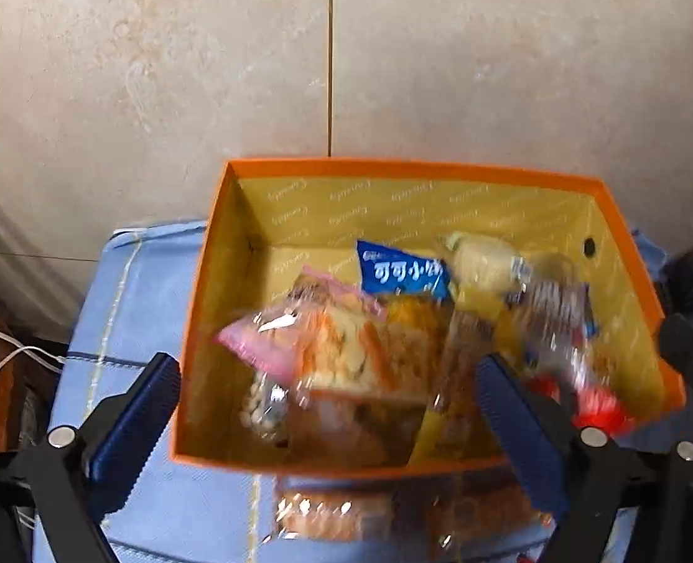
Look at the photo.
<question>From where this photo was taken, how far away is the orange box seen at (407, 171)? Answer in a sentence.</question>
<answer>The estimated depth of the orange box seen at (407, 171) from the camera is 11.1in.</answer>
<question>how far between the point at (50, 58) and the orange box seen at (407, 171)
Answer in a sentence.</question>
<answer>Measured in 3D, the distance from the point at (50, 58) to the orange box seen at (407, 171) is 11.7in.</answer>
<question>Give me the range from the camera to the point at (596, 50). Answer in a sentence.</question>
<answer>The point at (596, 50) has a depth from the camera of 7.3in.</answer>
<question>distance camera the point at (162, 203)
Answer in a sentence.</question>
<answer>The estimated depth of the point at (162, 203) from the camera is 13.2in.</answer>
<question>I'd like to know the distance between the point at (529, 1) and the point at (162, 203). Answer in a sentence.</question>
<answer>The 3D distance between the point at (529, 1) and the point at (162, 203) comes to 13.8in.</answer>
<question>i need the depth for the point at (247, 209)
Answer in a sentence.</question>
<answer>From the viewpoint of this photo, the point at (247, 209) is 12.3in away.</answer>
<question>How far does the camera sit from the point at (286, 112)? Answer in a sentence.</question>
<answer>From where the picture was taken, the point at (286, 112) is about 9.9in away.</answer>
